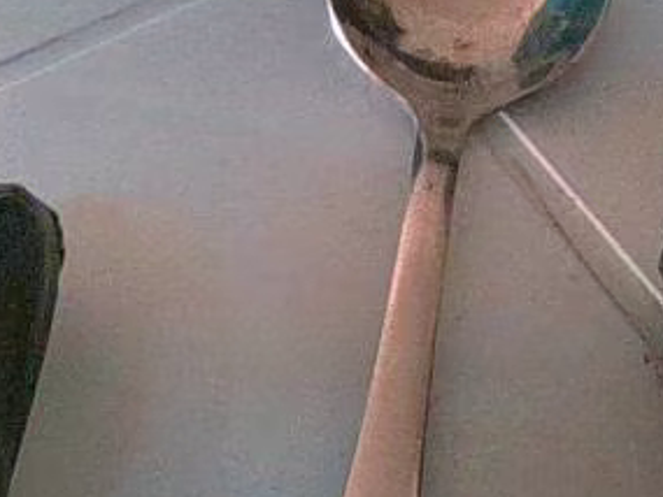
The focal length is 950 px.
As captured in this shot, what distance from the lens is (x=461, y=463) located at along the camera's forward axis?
98 millimetres

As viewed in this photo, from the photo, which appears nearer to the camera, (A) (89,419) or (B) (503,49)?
(A) (89,419)

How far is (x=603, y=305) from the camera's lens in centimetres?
10.9

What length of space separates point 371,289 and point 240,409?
0.021 meters

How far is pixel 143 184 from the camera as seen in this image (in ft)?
0.383

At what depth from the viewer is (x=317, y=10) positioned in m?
0.135

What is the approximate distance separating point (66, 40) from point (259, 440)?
0.220 ft

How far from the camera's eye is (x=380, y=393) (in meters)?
0.102

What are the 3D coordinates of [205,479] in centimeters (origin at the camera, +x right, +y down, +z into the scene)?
(-1.3, 2.3, 9.5)

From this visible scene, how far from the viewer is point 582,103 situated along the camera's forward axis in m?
0.126

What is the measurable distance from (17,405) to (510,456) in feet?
0.163

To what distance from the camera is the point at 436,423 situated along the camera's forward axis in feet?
0.330

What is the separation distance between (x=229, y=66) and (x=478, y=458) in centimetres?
6.3

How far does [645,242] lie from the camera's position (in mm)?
114

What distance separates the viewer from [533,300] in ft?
0.360

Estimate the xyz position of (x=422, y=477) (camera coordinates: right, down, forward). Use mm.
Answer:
(9, 23, 97)

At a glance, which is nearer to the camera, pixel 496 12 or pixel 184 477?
pixel 184 477

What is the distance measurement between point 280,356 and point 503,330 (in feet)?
0.083

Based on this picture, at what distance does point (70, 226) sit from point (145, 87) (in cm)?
2.4

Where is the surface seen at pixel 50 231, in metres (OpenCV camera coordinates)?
(-0.030, -0.002, 0.099)
